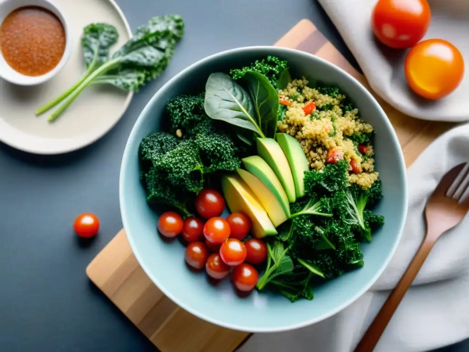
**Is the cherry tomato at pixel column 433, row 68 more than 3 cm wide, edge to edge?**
Yep

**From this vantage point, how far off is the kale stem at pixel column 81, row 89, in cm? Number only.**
57.8

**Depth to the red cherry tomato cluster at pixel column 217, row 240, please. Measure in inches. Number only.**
19.5

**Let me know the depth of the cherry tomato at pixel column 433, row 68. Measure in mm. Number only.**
528

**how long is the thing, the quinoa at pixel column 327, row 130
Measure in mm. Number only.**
98

